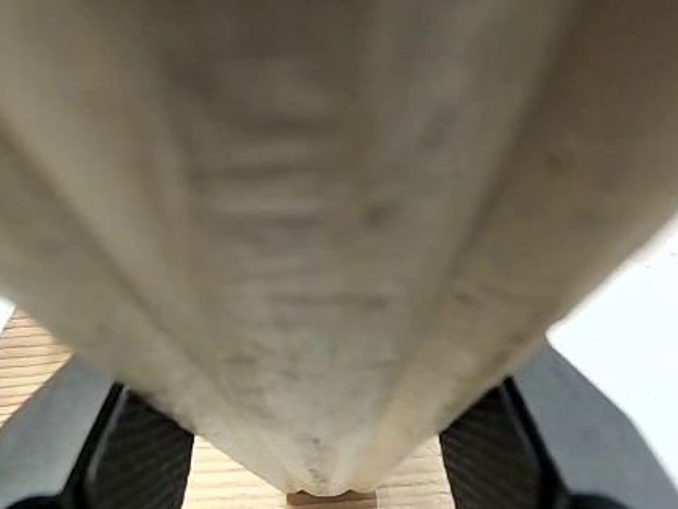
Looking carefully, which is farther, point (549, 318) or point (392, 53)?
point (549, 318)

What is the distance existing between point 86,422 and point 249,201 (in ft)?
0.13

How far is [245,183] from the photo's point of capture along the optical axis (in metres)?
0.04

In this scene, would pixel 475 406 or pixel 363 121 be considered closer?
pixel 363 121

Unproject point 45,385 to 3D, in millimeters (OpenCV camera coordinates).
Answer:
(-40, 18, 64)

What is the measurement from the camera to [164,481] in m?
0.07

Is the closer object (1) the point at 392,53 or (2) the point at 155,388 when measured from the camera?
(1) the point at 392,53

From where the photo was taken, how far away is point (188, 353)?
5.7cm

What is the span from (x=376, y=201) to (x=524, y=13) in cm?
1.7

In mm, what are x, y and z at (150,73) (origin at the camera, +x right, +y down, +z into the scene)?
(-13, -12, 32)

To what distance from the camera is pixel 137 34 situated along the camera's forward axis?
0.03 m

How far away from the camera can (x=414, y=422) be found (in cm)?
7.6

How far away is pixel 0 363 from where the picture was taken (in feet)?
0.69

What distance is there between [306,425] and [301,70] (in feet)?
0.18

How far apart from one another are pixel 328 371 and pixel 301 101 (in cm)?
3.7

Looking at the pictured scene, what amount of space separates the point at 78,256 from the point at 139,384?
0.03 m

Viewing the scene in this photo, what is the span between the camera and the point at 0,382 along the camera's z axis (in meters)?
0.20

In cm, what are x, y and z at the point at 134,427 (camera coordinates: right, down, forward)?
(-2.8, 2.4, 6.4)

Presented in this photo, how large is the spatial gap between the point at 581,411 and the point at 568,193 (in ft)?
0.11

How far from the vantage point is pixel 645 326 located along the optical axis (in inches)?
9.64

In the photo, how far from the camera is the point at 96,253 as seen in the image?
44mm
